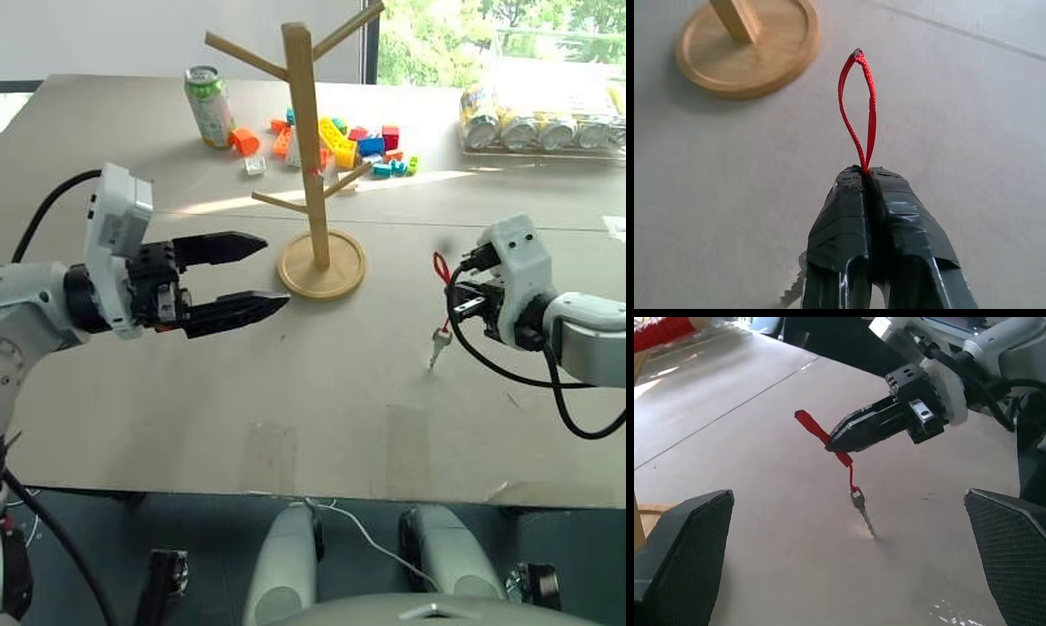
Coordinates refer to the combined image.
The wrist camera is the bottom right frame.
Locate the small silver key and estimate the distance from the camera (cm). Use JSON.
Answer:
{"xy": [860, 509], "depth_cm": 34.1}

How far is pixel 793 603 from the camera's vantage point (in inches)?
9.77

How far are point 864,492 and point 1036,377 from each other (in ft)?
0.628

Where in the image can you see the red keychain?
[814,427]

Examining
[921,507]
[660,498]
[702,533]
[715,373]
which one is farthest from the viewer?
[715,373]

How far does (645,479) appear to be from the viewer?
1.059 ft

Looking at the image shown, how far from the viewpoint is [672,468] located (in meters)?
0.345

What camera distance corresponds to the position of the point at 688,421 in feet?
1.375

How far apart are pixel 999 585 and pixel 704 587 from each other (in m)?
0.072

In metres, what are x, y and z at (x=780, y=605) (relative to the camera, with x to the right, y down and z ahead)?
(-0.044, 0.101, 0.244)

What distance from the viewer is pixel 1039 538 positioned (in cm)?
7.1

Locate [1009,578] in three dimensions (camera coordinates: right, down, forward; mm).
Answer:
(40, 26, 81)

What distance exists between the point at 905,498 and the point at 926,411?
154 millimetres

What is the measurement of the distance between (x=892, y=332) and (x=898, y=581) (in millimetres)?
202

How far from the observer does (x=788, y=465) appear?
390 mm

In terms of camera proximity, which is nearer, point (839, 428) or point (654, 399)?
point (839, 428)

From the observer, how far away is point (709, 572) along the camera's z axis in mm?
77

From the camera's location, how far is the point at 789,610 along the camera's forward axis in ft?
0.797

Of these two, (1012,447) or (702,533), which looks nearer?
(702,533)
